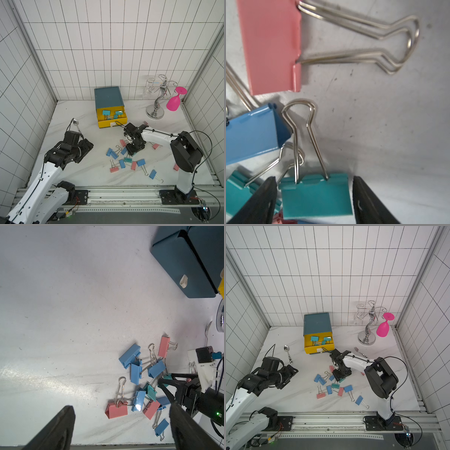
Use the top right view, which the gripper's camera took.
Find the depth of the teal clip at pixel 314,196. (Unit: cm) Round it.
Around 9 centimetres.
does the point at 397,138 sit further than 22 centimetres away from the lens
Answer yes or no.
no
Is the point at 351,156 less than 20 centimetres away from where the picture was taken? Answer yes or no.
yes
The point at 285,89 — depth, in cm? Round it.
The point at 285,89 sits about 6 centimetres away.
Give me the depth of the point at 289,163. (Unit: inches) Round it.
Approximately 4 inches.
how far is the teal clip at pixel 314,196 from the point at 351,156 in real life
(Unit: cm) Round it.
~4 centimetres
